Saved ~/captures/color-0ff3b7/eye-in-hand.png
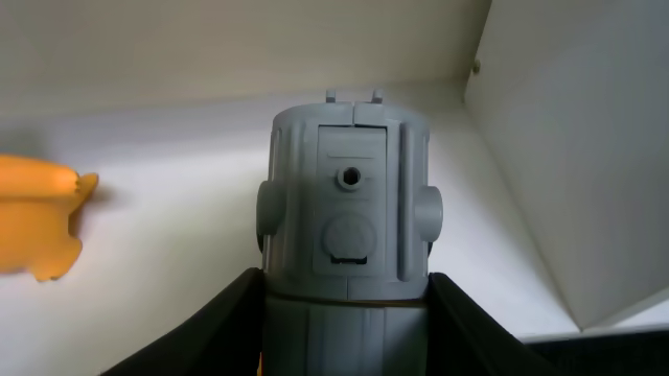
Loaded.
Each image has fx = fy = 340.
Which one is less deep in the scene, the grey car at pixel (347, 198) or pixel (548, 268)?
grey car at pixel (347, 198)
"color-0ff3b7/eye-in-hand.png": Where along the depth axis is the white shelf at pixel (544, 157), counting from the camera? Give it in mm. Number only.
170
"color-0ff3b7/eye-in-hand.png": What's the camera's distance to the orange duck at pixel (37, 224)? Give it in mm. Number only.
165
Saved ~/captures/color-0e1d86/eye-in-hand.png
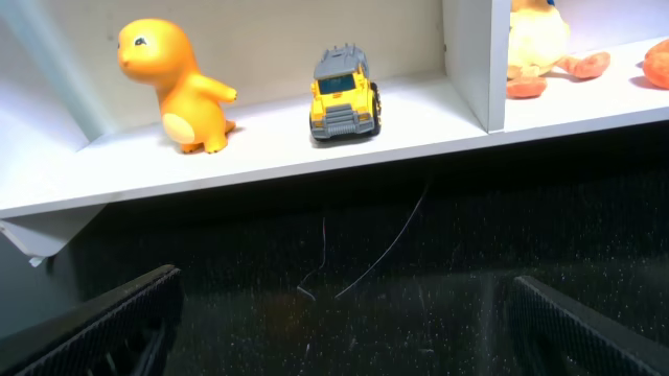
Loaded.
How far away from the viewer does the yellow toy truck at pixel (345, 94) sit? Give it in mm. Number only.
296
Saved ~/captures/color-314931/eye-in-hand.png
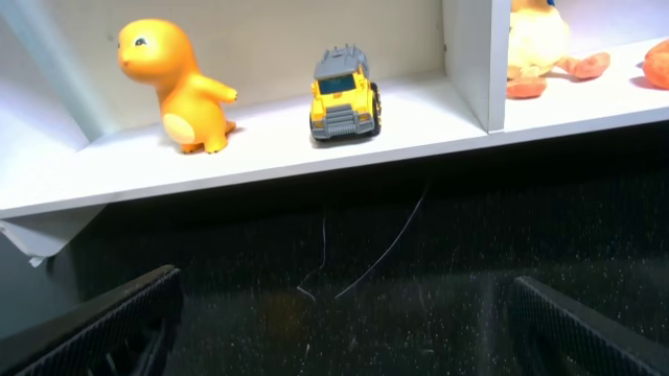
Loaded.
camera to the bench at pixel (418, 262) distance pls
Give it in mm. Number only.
298
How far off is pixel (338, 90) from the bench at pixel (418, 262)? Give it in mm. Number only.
168
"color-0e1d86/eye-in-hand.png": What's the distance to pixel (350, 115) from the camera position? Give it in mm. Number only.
294
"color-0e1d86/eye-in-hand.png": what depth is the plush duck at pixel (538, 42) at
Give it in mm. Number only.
309
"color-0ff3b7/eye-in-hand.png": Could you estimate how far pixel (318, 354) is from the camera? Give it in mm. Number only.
79
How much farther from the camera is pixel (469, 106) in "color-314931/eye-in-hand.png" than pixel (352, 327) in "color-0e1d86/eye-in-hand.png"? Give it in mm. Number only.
64
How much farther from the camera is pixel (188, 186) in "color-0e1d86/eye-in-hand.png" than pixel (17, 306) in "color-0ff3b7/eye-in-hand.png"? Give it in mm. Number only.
159
